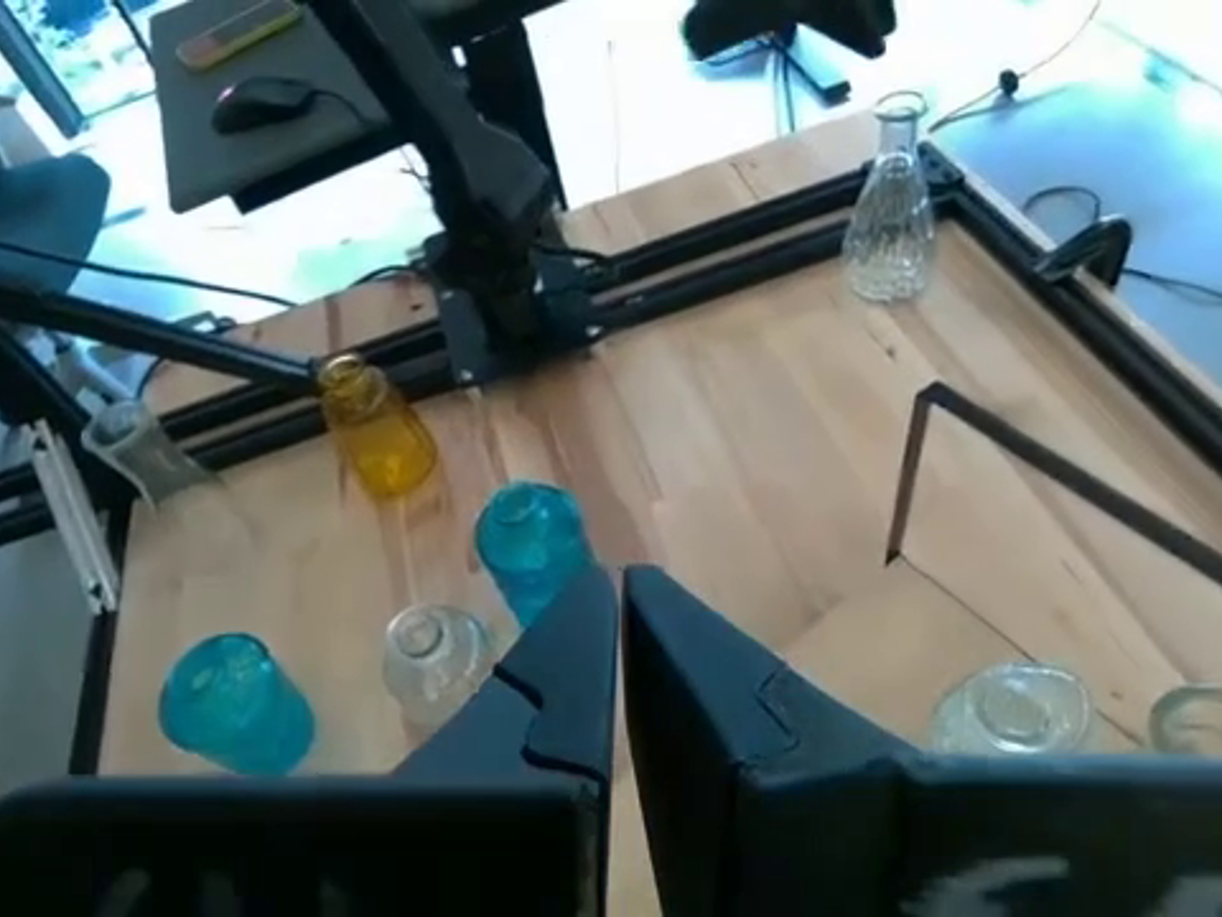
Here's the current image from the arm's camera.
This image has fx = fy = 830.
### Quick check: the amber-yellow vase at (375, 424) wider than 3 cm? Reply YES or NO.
YES.

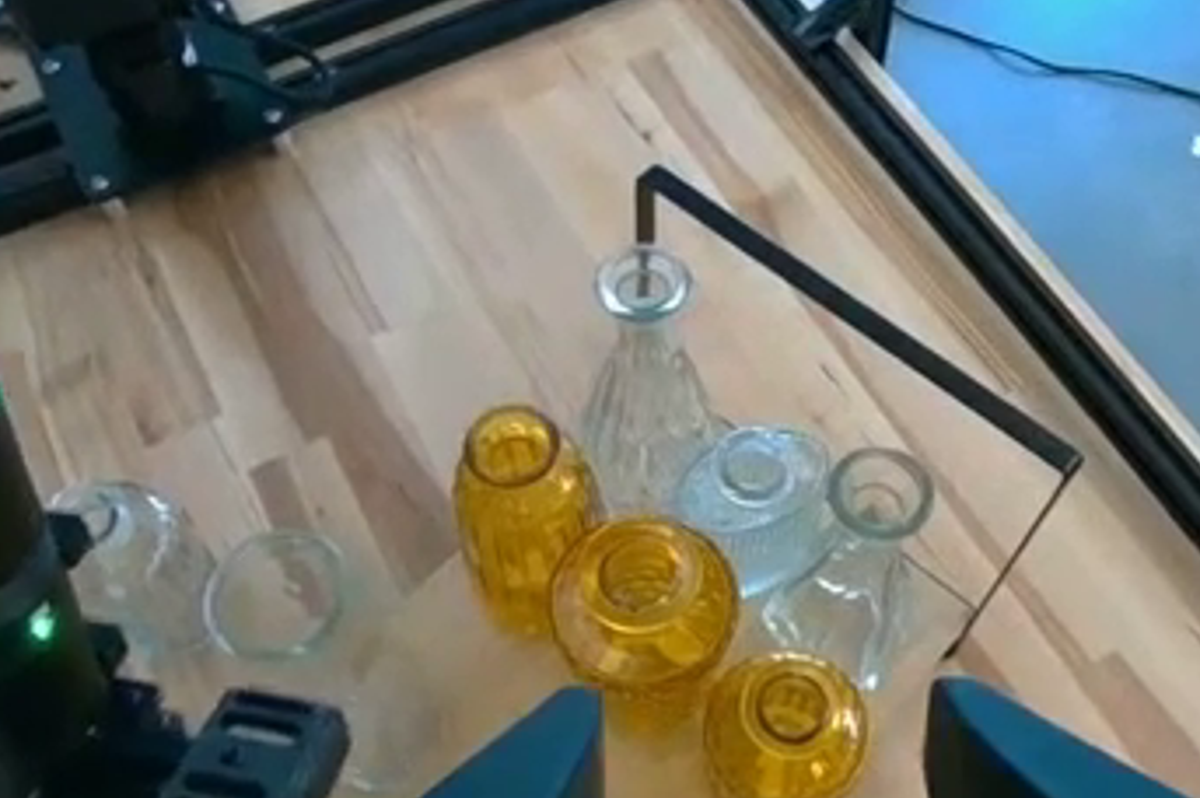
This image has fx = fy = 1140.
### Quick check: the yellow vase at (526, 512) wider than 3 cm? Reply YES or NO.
YES.

